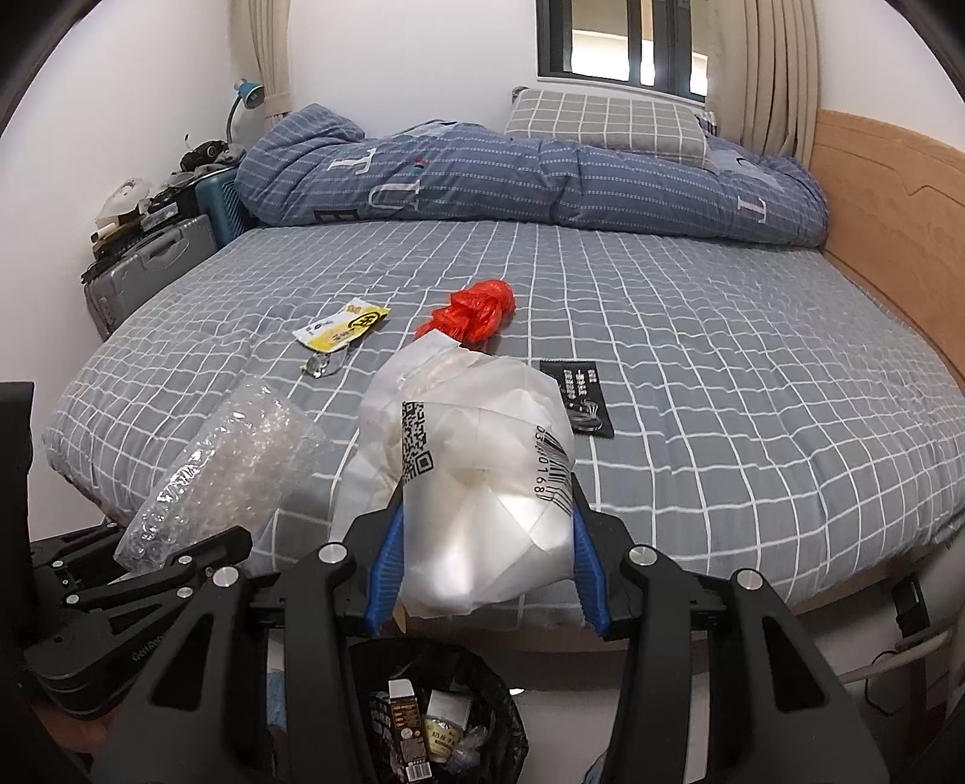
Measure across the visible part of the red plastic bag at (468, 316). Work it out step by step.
True size ≈ 6.0 cm
Endpoints: (449, 299), (491, 338)
Size in the image = √((491 − 449)² + (338 − 299)²) = 57 px
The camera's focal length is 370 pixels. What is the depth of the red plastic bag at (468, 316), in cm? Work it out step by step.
Distance from the camera = focal length × true size ÷ size in the image = 370 × 6.0 ÷ 57 = 38.9 cm
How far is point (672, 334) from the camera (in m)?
0.429
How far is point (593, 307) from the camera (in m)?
0.479
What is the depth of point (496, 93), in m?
0.995
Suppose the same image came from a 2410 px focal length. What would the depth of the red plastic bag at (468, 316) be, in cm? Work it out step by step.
Distance from the camera = focal length × true size ÷ size in the image = 2410 × 6.0 ÷ 57 = 253.7 cm
